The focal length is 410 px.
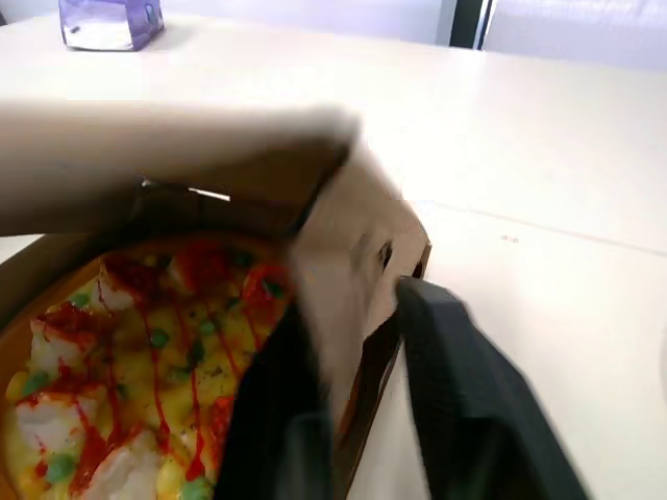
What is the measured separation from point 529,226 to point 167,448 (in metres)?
0.246

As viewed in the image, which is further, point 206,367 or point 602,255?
point 602,255

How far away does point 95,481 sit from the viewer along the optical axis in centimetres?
14.3

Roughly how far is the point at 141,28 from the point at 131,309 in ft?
1.597

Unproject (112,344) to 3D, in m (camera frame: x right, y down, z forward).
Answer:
(-0.106, 0.045, 0.192)

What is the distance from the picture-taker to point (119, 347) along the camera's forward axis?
19.2 cm

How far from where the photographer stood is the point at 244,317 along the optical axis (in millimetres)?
194

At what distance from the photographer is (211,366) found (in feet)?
0.592

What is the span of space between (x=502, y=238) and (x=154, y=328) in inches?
8.33

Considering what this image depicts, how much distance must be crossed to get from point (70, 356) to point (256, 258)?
0.096m

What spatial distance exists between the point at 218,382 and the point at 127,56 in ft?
1.670

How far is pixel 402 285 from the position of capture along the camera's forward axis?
8.9cm

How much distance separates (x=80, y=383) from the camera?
0.568 feet

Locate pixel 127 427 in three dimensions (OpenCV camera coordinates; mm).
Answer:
(-83, 71, 161)

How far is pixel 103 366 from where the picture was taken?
0.600ft

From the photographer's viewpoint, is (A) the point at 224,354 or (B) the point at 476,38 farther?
(B) the point at 476,38

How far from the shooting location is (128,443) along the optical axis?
15.6 centimetres

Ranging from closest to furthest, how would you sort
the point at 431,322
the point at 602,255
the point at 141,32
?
the point at 431,322
the point at 602,255
the point at 141,32

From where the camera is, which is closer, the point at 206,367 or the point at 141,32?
the point at 206,367

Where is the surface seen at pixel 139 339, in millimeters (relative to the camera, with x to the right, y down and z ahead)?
(-94, 42, 194)

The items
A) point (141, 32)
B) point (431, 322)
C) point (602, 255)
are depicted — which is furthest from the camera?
point (141, 32)

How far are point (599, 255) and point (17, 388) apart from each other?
315 mm

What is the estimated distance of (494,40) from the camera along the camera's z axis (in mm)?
716
